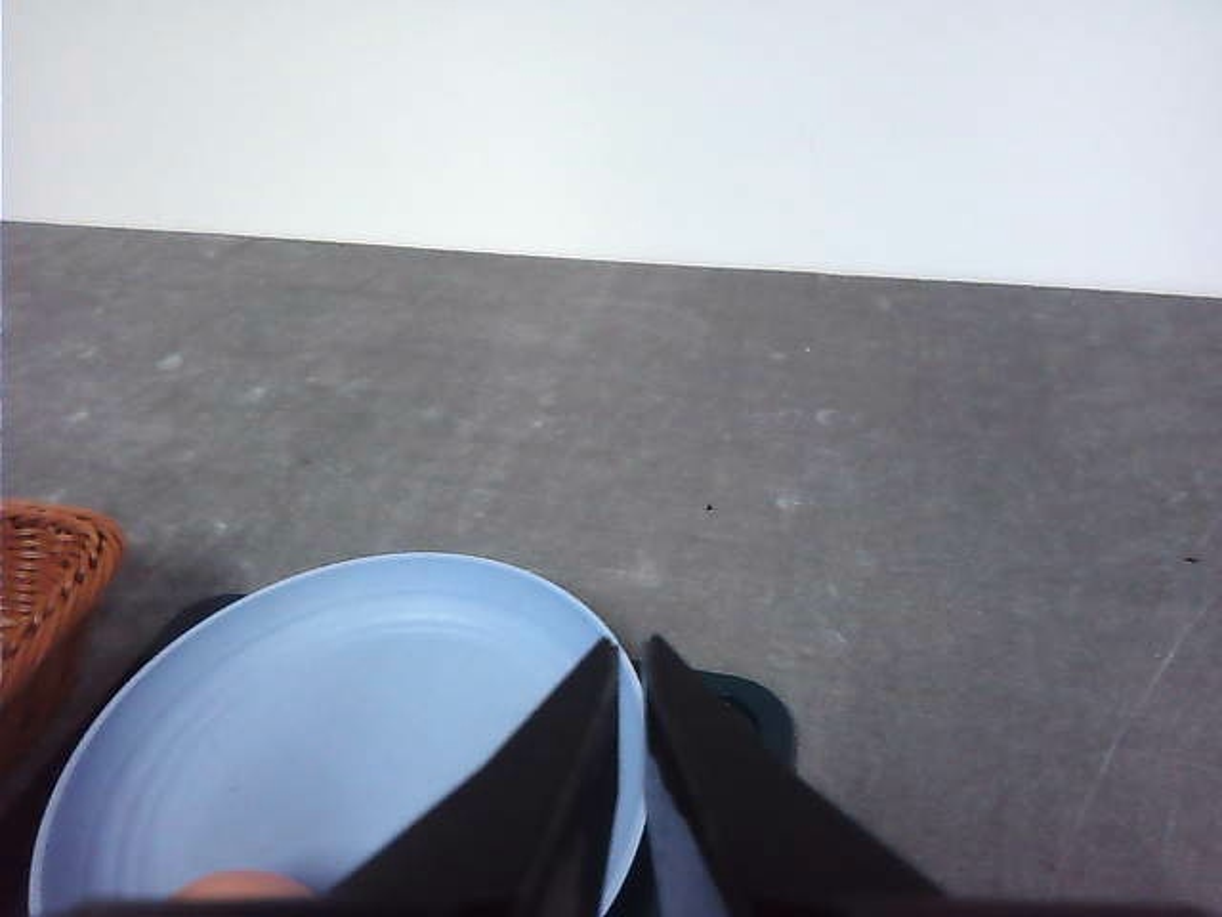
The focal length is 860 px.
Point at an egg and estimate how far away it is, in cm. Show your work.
Position in the image: (239, 885)
Edge pixels: (186, 885), (304, 885)
Size in the image = 304 − 186 = 118 px
Physical size ≈ 3.5 cm
Depth = focal length × physical size ÷ size in the image = 860 × 3.5 ÷ 118 = 25.5 cm
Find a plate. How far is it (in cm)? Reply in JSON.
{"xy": [346, 709], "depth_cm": 33.8}
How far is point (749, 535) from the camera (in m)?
0.43
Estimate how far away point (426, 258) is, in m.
0.71
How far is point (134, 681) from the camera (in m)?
0.32
